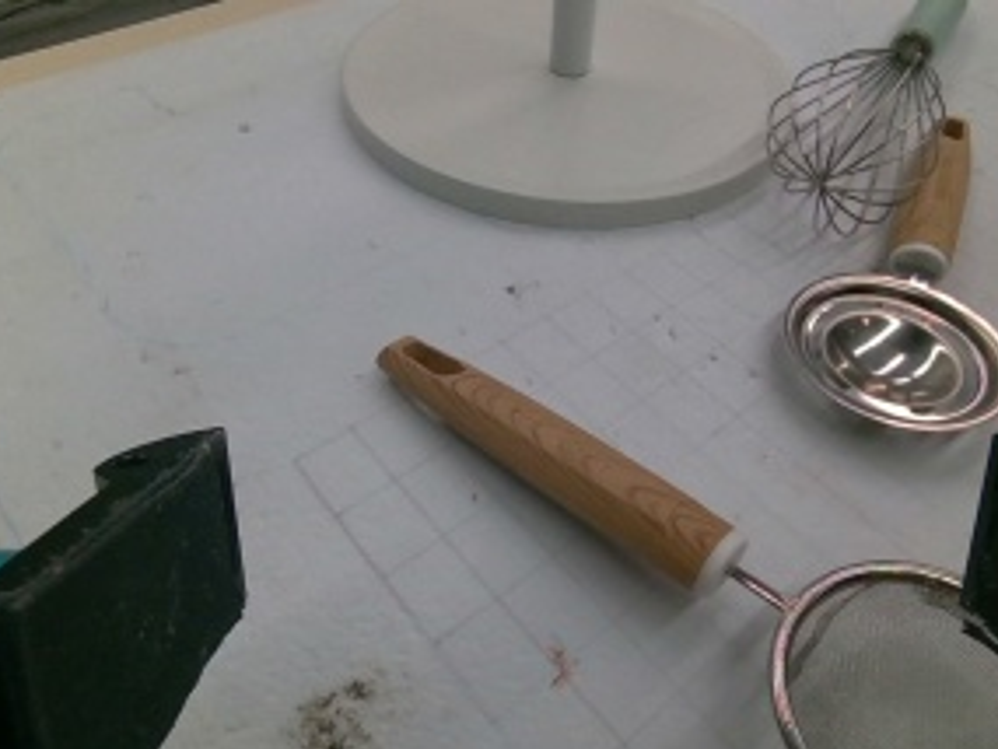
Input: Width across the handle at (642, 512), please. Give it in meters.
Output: Approximately 0.02 meters
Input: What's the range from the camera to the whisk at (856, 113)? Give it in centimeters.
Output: Approximately 36 centimeters
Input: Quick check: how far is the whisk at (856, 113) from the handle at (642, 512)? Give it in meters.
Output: Approximately 0.28 meters
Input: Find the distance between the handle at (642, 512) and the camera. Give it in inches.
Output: Approximately 7 inches
